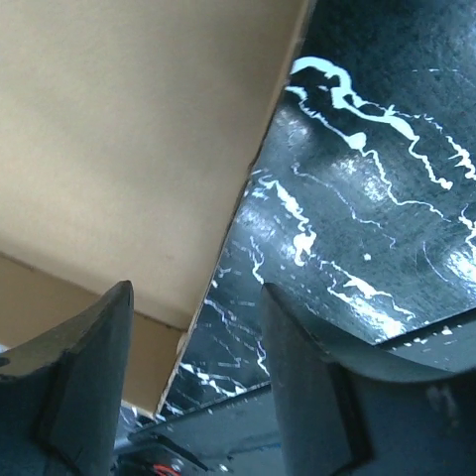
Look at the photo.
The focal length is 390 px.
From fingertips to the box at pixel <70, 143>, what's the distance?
About 4.1 in from the box at pixel <70, 143>.

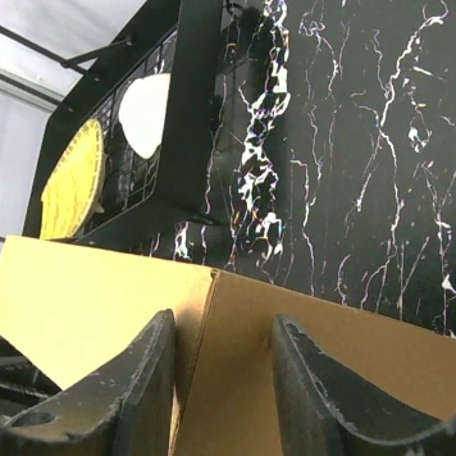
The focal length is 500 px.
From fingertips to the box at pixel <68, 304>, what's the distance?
About 4.0 in from the box at pixel <68, 304>.

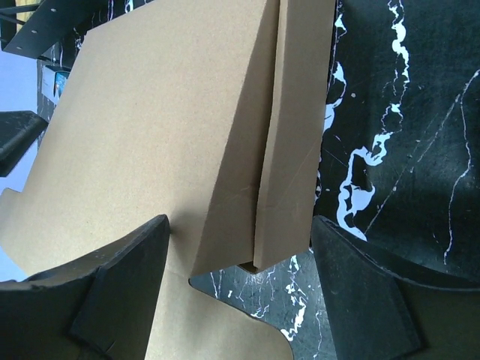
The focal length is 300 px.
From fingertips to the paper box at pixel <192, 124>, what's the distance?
About 2.4 in from the paper box at pixel <192, 124>.

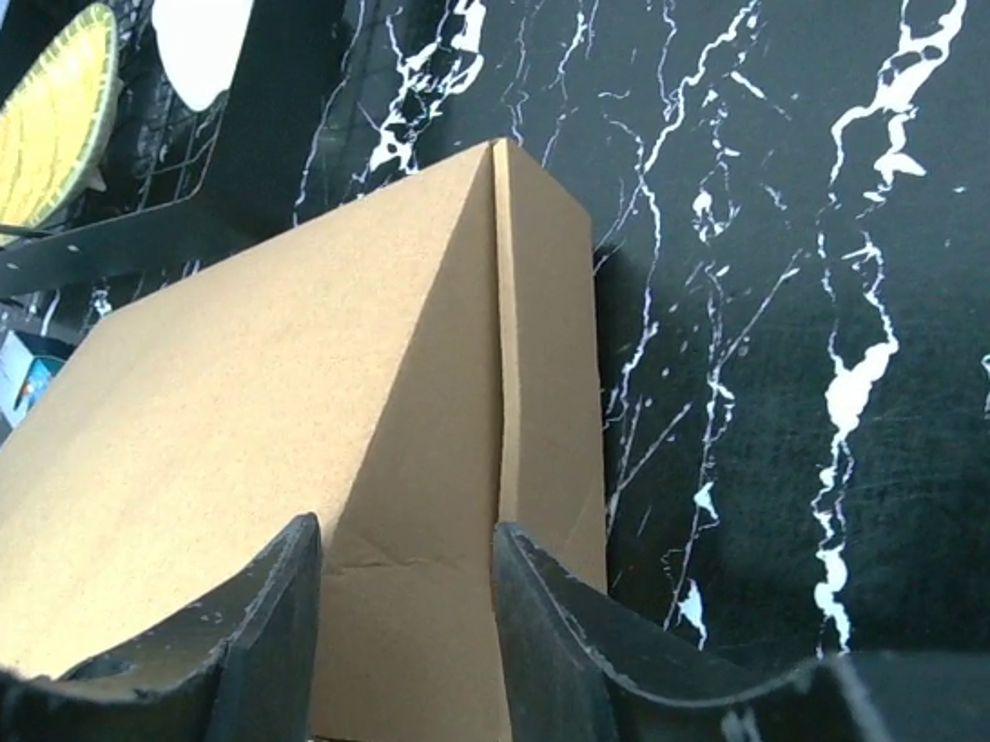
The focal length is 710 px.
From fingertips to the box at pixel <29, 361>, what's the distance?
About 16.5 in from the box at pixel <29, 361>.

